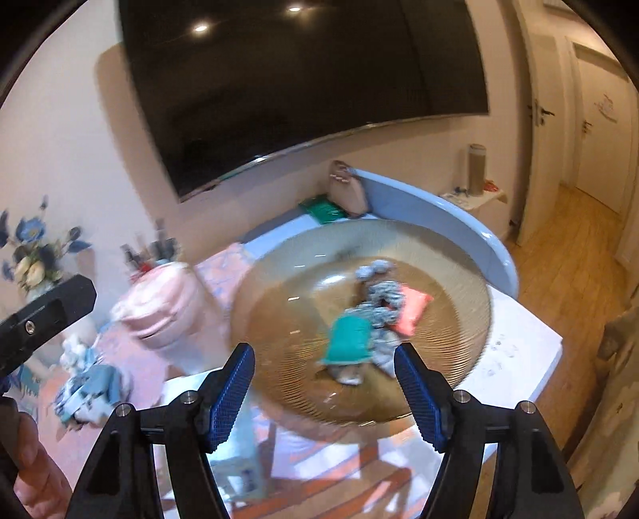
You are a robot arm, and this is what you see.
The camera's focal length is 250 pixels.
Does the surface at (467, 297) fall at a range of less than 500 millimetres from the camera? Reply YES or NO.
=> YES.
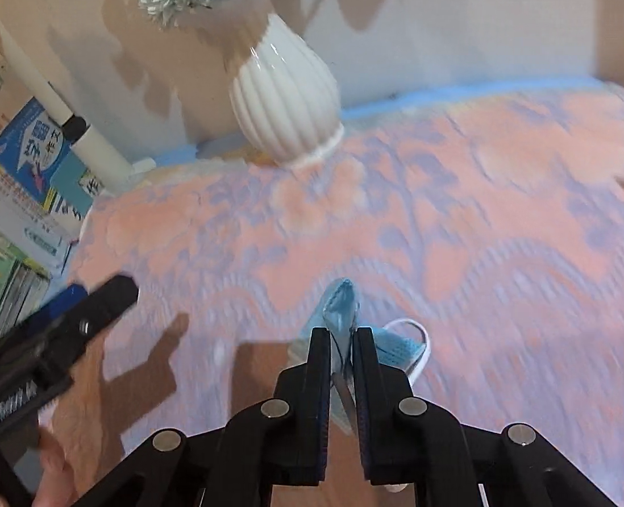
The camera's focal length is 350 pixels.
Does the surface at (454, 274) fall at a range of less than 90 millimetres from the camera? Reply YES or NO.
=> NO.
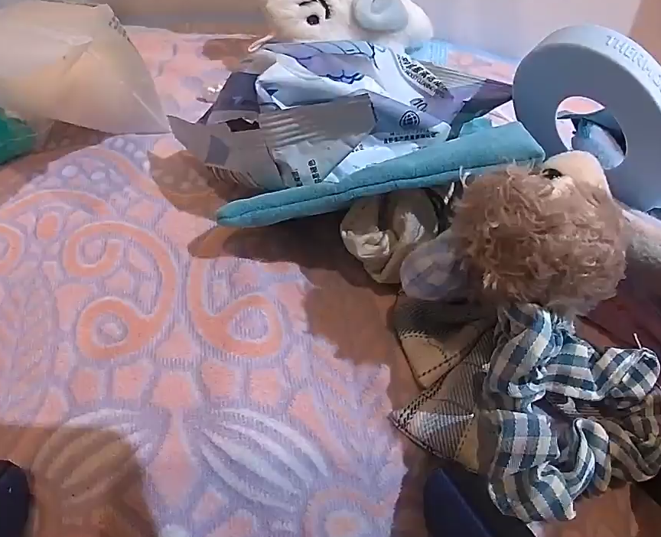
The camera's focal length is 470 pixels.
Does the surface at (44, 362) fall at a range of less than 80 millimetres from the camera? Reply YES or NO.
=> NO.
